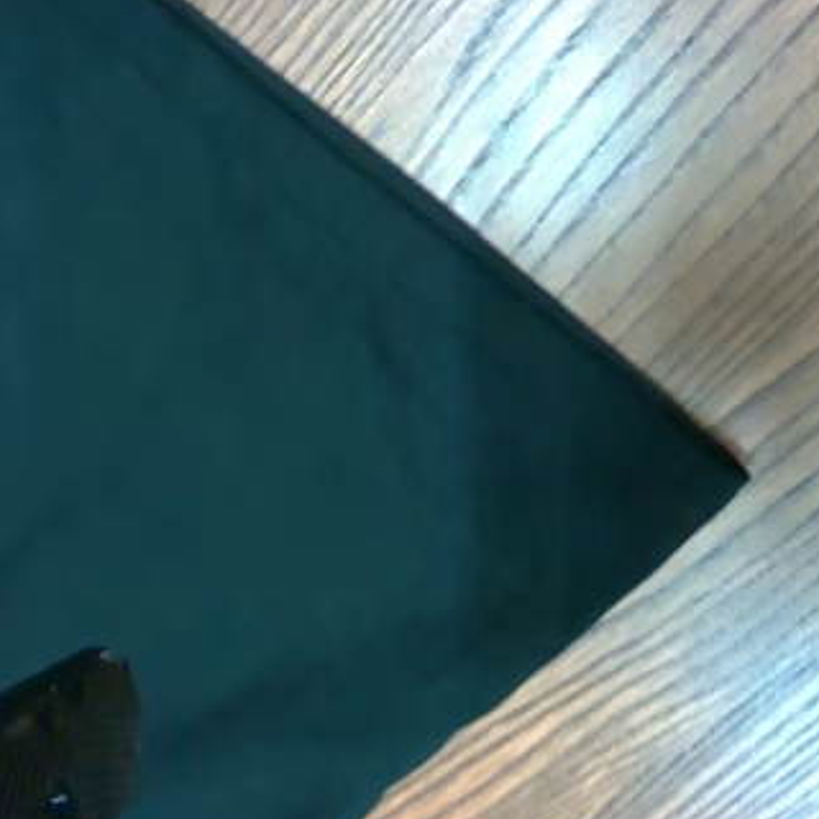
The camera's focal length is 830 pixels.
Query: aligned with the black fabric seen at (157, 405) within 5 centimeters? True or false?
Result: false
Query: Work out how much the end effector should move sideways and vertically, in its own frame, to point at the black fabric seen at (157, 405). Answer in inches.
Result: left: 4.5; down: 1.6
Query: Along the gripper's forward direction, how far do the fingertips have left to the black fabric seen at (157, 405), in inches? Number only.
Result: 6.4
